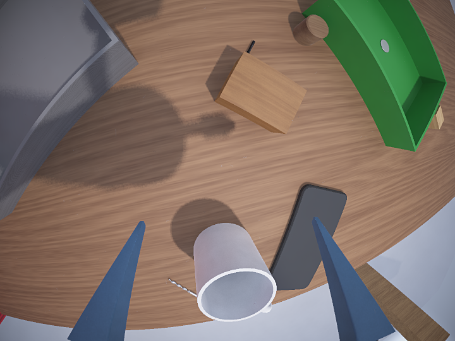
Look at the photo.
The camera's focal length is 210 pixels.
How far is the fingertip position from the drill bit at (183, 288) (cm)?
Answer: 18 cm
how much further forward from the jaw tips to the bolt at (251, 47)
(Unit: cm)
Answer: 15 cm
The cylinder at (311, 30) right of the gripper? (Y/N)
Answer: Y
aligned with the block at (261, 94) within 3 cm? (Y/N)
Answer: N
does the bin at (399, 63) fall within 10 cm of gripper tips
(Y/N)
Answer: N
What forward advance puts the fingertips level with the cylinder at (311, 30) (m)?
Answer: 0.14 m
